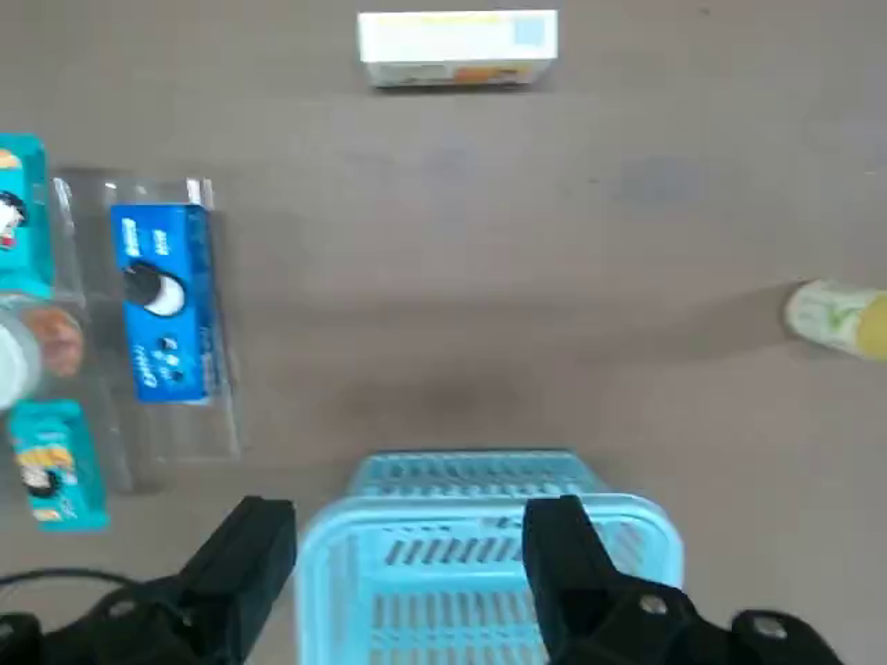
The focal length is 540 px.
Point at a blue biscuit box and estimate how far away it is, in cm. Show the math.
Pixel: (161, 238)
Edge pixels: (158, 203), (174, 401)
Span in pixels = √((174 - 158)² + (401 - 203)²) = 199 px
Real span ≈ 17.4 cm
Depth = focal length × real span / span in pixels = 540 × 17.4 / 199 = 47.2 cm
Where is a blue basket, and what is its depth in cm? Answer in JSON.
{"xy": [410, 578], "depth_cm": 63.1}
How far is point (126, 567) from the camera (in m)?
0.61
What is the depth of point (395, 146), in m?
0.53
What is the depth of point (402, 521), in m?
0.42
